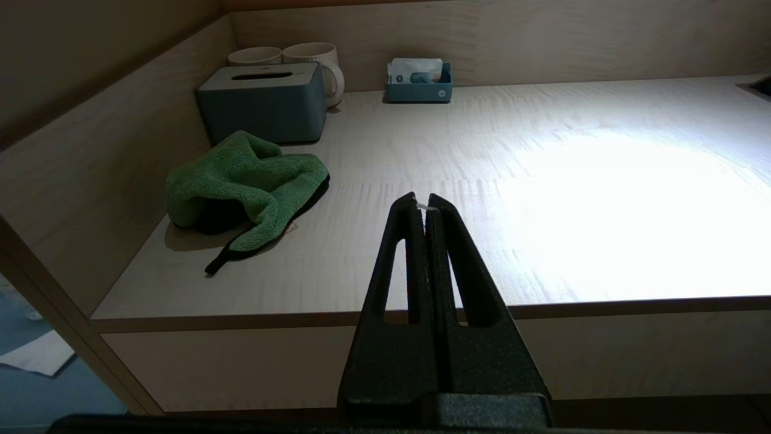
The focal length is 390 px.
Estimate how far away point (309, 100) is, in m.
0.544
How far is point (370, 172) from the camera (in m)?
0.511
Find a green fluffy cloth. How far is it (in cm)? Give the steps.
Position in the image: (255, 182)
Edge pixels: (209, 150), (283, 231)
Apparent size = √((283 - 209)² + (231 - 150)²) = 110 px
Actual size ≈ 11.5 cm
Distance from the camera = focal length · actual size / apparent size = 390 · 11.5 / 110 = 40.8 cm
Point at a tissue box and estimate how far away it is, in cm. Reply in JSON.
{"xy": [261, 100], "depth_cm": 53.5}
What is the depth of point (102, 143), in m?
0.362
